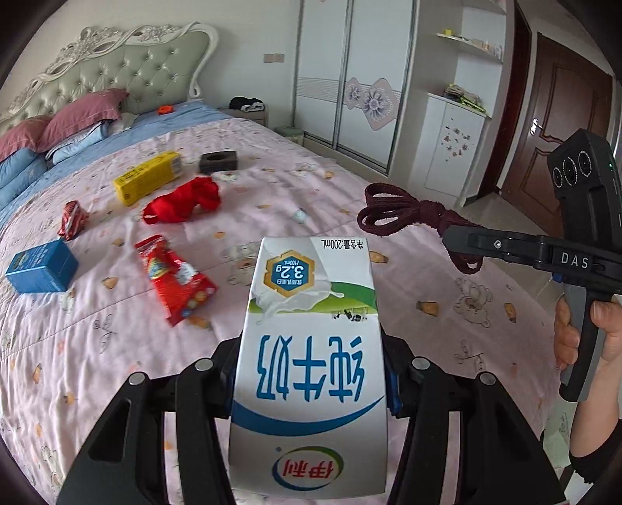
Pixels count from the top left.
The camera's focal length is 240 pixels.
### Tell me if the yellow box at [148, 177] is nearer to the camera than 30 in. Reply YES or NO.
YES

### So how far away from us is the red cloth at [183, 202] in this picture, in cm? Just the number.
23.9

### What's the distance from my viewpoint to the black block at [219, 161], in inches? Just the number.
14.0

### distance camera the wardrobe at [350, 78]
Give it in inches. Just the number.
52.6

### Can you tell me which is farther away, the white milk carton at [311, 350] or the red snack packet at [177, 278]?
red snack packet

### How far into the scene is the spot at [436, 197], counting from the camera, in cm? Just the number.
149.0

